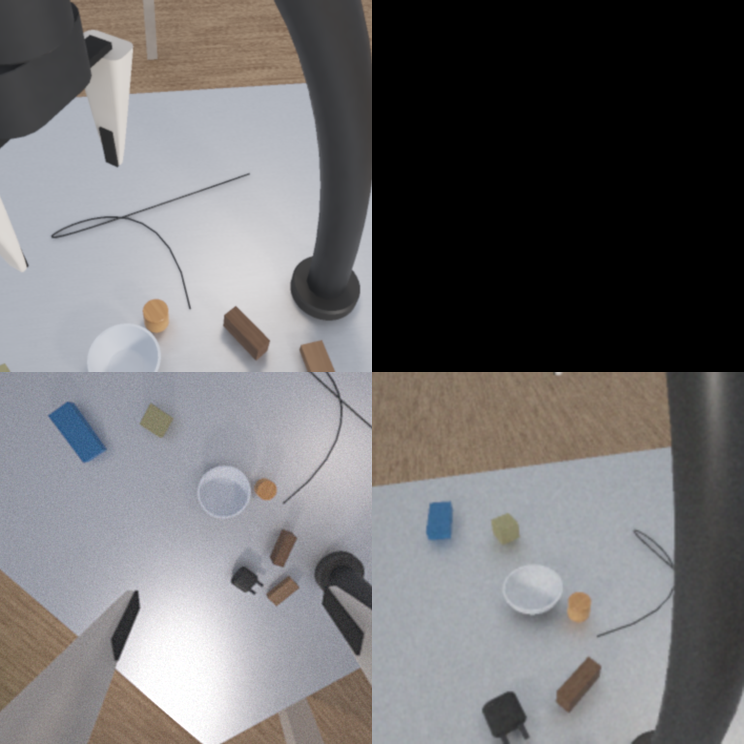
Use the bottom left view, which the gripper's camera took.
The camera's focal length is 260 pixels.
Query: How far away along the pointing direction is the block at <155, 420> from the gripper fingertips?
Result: About 29.0 centimeters.
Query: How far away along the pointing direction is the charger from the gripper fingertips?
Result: About 30.5 centimeters.
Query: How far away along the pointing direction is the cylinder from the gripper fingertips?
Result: About 29.9 centimeters.
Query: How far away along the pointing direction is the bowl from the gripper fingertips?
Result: About 32.3 centimeters.
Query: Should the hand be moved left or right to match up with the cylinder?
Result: Right.
